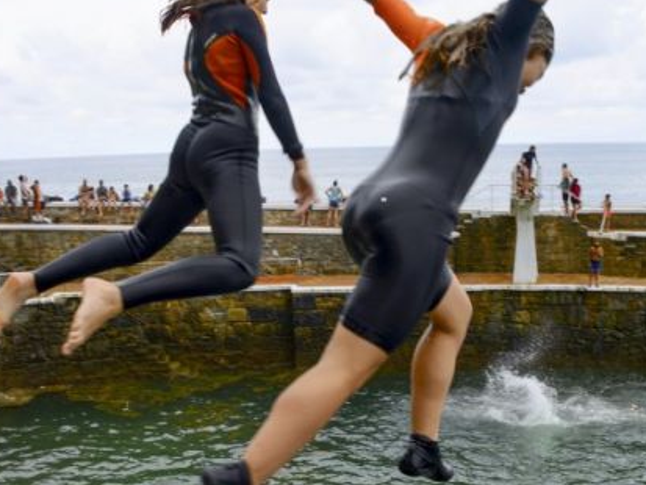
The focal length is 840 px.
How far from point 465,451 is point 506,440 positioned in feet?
4.11

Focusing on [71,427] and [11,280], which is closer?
[11,280]

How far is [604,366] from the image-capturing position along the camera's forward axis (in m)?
25.3

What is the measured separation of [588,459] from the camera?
63.1 feet

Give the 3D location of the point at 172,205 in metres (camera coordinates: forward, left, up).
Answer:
(3.26, 0.58, 0.14)

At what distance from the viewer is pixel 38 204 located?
32638mm

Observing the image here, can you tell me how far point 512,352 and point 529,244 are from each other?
3.31 meters

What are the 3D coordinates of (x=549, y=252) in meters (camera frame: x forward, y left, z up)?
(27.41, -7.37, -0.33)

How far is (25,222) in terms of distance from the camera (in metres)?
32.3

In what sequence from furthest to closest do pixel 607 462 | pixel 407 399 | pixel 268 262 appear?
pixel 268 262 > pixel 407 399 > pixel 607 462

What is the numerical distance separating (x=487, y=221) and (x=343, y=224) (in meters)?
25.4

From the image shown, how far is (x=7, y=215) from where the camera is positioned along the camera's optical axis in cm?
3259

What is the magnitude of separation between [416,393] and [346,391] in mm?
785

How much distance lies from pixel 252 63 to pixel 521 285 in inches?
908

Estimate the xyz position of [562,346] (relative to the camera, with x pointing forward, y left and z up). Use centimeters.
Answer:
(2531, -722, -314)

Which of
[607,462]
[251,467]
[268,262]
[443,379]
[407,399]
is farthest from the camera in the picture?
[268,262]

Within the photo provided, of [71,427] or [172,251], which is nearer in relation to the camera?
[71,427]

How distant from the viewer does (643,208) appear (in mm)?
33584

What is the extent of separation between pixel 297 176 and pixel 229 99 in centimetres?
38

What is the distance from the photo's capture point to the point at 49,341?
1005 inches

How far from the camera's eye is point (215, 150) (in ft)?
10.1

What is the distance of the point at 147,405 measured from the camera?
23848 millimetres

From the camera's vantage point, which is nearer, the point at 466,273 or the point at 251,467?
the point at 251,467
